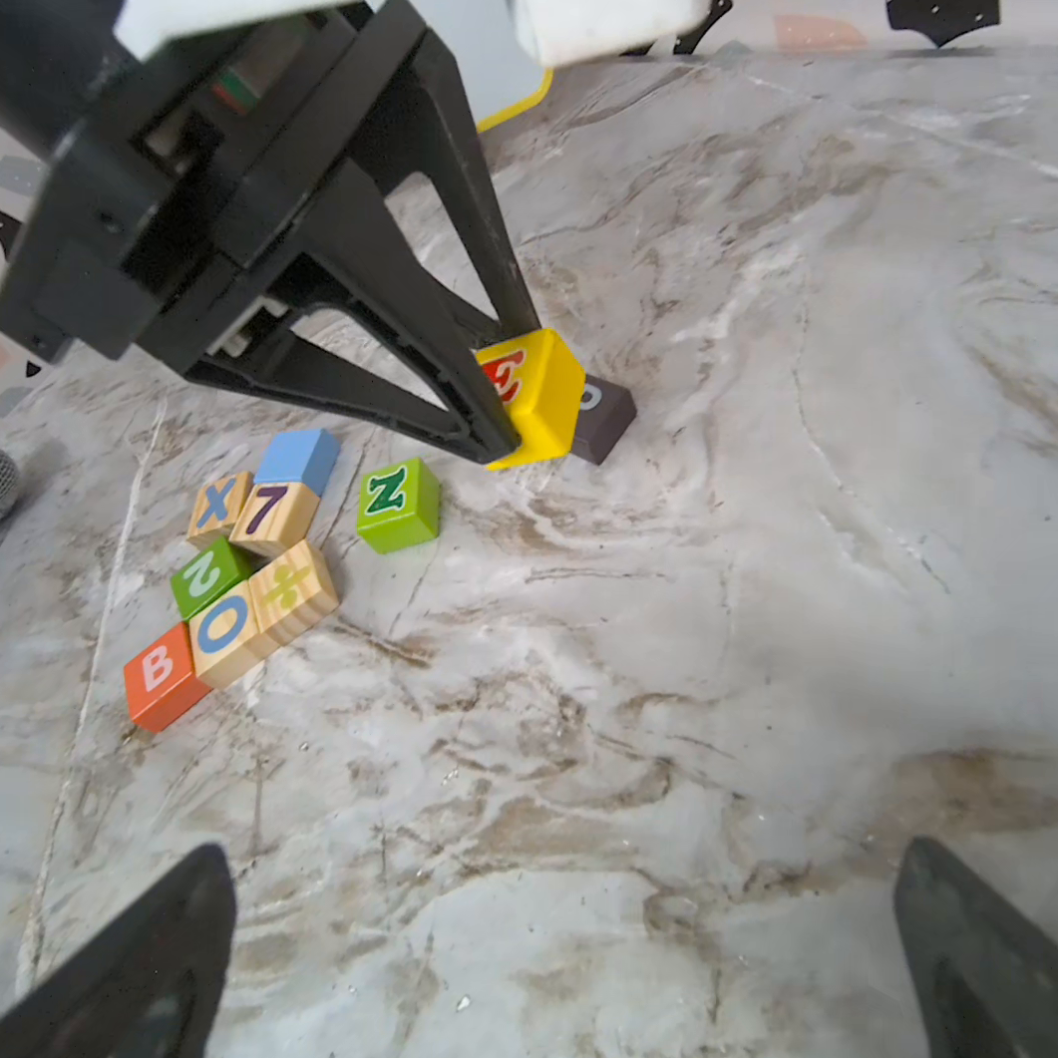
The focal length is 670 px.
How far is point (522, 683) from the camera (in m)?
0.233
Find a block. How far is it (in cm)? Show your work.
Location: (530, 367)
Endpoints: (528, 334), (540, 459)
Size in pixels = sqrt((540 - 528)^2 + (459 - 334)^2) = 126 px
True size: about 3.3 cm
Distance from the camera = focal length * true size / size in pixels = 670 * 3.3 / 126 = 17.5 cm
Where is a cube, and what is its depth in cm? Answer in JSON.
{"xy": [217, 570], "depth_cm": 29.3}
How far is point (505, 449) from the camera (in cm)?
17.4
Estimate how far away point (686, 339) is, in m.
0.294
